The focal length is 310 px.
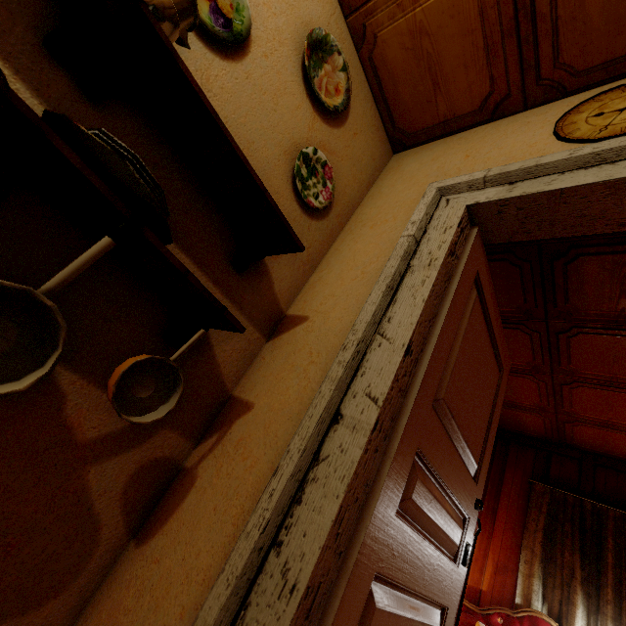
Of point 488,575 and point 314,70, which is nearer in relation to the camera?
point 314,70

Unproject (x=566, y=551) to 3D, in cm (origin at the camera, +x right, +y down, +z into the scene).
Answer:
(270, 253, 333)

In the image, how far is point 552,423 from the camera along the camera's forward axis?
378cm

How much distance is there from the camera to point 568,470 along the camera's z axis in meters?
3.87

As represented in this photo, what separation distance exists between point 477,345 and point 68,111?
1734 mm

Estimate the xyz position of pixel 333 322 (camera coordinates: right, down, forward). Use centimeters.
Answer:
(8, 4, 128)

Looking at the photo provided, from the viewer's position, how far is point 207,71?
1168 millimetres

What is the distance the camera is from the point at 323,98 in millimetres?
1592

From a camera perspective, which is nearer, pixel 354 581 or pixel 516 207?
pixel 354 581

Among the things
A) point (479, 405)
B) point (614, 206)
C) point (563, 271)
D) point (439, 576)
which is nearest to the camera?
point (614, 206)

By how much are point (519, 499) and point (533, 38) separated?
4.65m

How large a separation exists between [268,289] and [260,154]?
0.59m

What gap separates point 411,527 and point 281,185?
4.74ft

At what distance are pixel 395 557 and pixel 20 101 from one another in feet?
4.76

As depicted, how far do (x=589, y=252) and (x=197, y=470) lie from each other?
260 centimetres

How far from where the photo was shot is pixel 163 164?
1.07 metres

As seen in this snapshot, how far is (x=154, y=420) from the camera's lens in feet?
2.77

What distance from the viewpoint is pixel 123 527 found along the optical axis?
1029mm

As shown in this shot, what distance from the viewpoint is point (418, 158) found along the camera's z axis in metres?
1.93

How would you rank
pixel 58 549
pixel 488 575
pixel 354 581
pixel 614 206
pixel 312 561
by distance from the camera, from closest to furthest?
1. pixel 312 561
2. pixel 354 581
3. pixel 58 549
4. pixel 614 206
5. pixel 488 575

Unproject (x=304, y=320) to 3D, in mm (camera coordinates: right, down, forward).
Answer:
(-37, 33, 1392)

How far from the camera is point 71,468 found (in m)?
0.92
